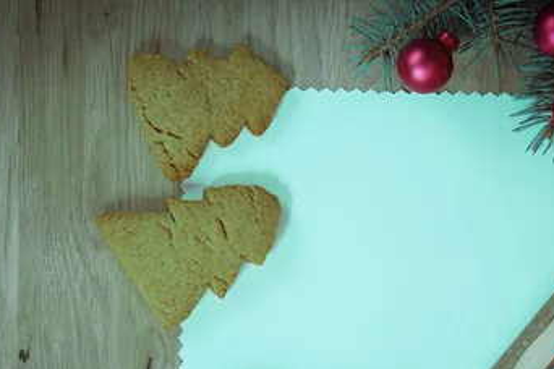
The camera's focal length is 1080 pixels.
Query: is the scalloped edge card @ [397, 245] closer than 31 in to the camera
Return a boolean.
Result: true
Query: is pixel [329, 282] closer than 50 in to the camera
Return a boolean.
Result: true
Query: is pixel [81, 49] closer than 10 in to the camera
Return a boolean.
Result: false
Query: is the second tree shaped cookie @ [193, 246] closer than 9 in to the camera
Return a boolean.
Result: false
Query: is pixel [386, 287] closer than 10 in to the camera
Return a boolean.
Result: false
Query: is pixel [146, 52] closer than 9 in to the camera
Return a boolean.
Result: false
